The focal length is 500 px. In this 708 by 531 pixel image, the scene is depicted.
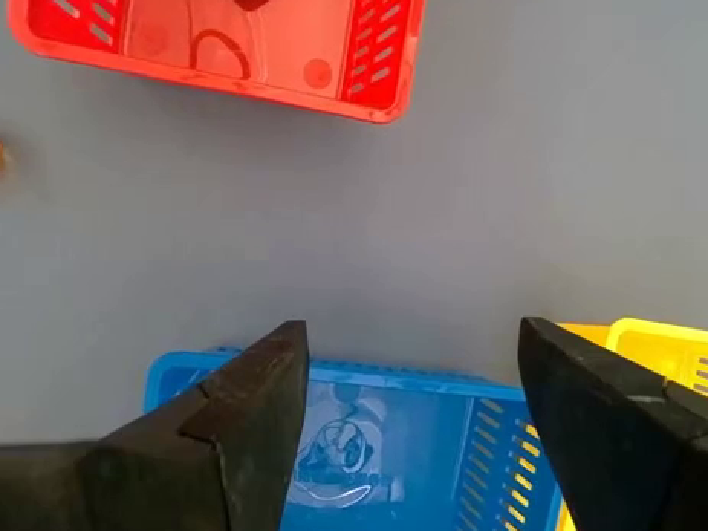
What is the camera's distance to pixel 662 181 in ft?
0.807

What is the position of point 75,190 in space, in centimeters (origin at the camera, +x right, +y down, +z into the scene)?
(-10.7, -2.9, 19.2)

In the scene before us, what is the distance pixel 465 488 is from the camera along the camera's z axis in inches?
9.14

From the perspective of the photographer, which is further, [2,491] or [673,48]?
[673,48]

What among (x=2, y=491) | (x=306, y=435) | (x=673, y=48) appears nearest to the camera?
(x=2, y=491)

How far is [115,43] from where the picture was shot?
0.593 feet

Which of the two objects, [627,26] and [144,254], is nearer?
[144,254]

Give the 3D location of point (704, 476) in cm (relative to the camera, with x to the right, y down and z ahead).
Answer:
(3.9, 2.4, 5.5)

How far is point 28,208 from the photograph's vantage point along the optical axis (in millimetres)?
189

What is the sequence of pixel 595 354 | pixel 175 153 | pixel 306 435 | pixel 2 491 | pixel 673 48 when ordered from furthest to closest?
pixel 673 48, pixel 306 435, pixel 175 153, pixel 595 354, pixel 2 491

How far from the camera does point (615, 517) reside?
0.235 ft

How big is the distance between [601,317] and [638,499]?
0.200 m

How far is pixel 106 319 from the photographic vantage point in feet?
0.652

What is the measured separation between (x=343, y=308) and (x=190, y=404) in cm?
15.1

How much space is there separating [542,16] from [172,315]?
8.29 inches

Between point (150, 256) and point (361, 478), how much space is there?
13.5 centimetres

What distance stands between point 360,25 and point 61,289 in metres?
0.156

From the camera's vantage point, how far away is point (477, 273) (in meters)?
0.230

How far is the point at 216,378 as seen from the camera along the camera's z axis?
0.250 ft

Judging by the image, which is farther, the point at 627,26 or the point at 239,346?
the point at 627,26

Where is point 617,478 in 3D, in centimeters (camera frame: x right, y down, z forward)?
(3.8, 3.1, 7.1)

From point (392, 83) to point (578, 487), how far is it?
0.413ft

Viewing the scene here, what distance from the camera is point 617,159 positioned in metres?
0.239
